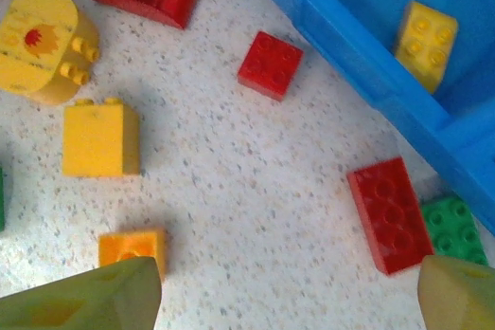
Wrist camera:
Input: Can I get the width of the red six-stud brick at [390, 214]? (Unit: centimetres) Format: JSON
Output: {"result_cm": 4}
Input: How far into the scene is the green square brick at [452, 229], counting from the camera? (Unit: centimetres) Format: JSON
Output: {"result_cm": 22}
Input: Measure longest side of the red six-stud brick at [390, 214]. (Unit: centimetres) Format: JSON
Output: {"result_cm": 6}
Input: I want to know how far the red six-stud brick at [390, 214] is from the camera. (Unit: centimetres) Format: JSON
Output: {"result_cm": 22}
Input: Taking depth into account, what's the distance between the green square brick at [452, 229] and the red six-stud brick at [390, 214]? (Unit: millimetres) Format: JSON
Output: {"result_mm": 40}
